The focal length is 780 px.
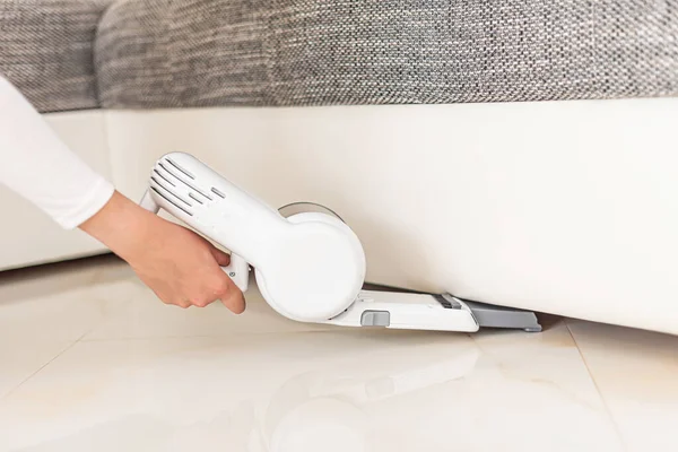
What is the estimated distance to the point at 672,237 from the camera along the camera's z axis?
0.75m

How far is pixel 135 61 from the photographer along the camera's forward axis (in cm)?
127

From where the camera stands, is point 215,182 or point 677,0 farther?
point 215,182

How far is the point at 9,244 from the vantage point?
1.29m

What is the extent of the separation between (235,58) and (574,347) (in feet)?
1.90

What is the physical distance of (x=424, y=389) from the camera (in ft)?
2.59

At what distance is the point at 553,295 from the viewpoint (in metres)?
0.86

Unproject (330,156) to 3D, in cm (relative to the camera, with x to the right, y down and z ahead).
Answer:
(-1, -9, 102)

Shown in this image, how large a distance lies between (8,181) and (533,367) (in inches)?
22.0

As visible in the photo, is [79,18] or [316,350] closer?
[316,350]

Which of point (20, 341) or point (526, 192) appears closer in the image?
point (526, 192)

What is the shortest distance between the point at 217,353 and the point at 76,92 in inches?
25.9

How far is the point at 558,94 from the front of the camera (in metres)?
0.79

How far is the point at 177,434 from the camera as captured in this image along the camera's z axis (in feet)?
2.36

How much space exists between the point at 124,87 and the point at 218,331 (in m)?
0.51

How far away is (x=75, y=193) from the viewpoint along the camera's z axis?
73 cm

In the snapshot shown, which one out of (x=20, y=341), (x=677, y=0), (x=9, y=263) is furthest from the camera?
(x=9, y=263)

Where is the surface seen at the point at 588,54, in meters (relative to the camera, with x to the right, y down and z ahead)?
(0.24, -0.17, 0.76)

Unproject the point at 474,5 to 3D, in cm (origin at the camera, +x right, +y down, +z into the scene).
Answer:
(14, -23, 82)

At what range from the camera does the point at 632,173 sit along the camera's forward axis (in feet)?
2.49

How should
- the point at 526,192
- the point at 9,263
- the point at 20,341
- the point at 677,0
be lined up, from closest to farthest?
the point at 677,0
the point at 526,192
the point at 20,341
the point at 9,263

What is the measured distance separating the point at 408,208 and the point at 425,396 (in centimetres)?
26

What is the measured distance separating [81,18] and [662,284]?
107 centimetres
